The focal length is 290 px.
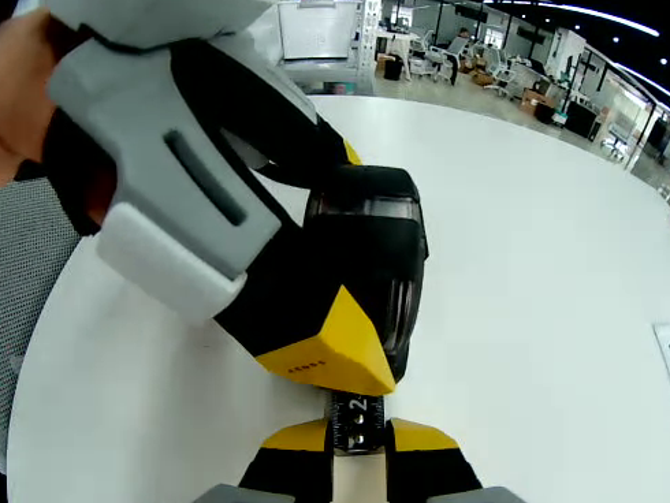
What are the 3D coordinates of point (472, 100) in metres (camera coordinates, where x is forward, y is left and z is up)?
(3.053, -1.682, 2.000)

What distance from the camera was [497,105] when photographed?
10.093 ft

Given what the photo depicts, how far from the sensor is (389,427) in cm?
9.0

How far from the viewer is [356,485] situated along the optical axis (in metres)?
0.096

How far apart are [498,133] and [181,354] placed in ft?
1.634

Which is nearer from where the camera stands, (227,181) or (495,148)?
(227,181)

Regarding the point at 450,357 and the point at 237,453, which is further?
the point at 450,357

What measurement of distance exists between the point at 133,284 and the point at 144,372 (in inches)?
2.85

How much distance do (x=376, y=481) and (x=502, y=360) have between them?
0.320 ft

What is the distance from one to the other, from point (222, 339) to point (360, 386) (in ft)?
0.324

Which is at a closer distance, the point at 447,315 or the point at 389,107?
the point at 447,315

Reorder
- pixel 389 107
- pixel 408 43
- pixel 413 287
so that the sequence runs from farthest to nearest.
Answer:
pixel 408 43
pixel 389 107
pixel 413 287

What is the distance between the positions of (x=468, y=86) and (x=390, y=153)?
15.085 feet

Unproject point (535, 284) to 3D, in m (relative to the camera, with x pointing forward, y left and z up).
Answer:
(0.175, -0.147, -0.021)

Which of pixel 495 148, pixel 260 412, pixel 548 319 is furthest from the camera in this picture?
pixel 495 148

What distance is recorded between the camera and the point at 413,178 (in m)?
0.263

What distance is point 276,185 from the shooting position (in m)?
0.251

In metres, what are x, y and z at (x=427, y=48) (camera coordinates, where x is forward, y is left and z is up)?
(3.553, -1.320, 3.239)

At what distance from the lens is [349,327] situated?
0.072 m

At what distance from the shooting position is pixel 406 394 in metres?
0.127

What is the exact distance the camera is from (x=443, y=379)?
0.132 m

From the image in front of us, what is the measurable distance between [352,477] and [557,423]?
0.120 metres

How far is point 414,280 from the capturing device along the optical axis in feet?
0.297
